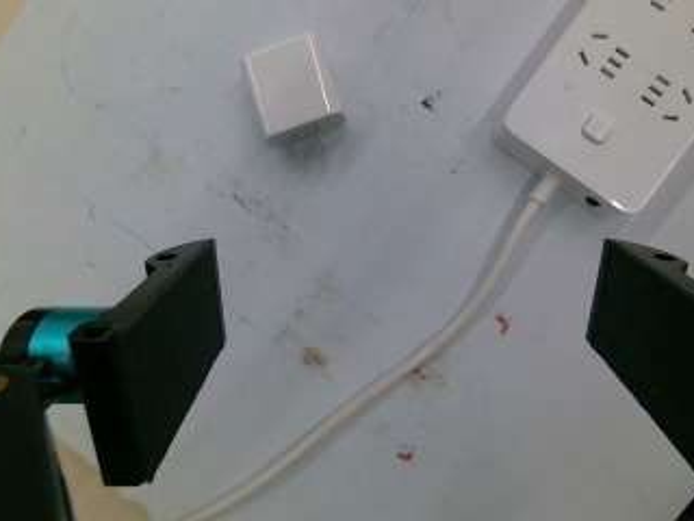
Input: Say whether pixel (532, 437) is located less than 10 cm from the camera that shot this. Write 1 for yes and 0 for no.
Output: 0
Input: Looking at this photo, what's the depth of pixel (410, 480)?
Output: 27.5 cm
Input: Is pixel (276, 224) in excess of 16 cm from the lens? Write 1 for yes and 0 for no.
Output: 1
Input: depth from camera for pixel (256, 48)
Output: 28.6 cm
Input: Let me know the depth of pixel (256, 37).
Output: 28.6 cm
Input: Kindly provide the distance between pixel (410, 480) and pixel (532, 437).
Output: 7.5 cm
